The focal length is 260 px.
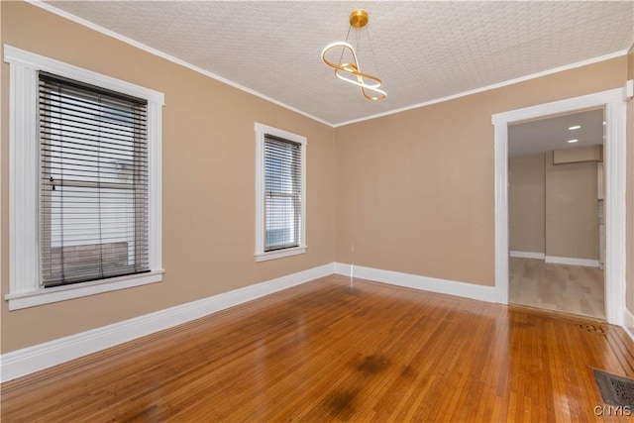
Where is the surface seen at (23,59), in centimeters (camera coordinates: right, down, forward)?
(-213, -110, 192)

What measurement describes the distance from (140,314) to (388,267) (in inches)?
132

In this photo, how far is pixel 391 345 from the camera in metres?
2.36

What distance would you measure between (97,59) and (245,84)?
150 cm

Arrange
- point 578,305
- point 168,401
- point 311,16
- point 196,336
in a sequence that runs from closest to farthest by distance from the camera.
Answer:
point 168,401
point 311,16
point 196,336
point 578,305

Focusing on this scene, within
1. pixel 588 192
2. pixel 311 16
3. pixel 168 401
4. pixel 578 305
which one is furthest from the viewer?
pixel 588 192

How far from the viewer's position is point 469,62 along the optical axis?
9.31 ft

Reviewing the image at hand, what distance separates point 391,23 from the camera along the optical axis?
7.29 feet

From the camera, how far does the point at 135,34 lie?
2375mm

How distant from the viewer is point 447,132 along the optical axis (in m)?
3.72

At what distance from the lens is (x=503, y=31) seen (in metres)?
2.32

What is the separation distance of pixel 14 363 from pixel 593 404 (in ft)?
12.7

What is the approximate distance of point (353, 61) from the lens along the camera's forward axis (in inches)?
111

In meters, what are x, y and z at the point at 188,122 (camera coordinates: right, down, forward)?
(-1.40, -0.97, 2.88)

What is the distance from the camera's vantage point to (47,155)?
6.68 ft

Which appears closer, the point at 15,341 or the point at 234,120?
the point at 15,341

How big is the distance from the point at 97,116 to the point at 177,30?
1.03 meters

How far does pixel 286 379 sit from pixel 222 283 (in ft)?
5.31

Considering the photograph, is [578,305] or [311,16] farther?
[578,305]

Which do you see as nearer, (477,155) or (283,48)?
(283,48)

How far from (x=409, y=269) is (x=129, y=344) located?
3538 mm

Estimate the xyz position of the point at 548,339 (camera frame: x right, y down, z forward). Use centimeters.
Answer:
(213, 118, 243)

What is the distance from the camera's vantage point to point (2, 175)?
185 cm
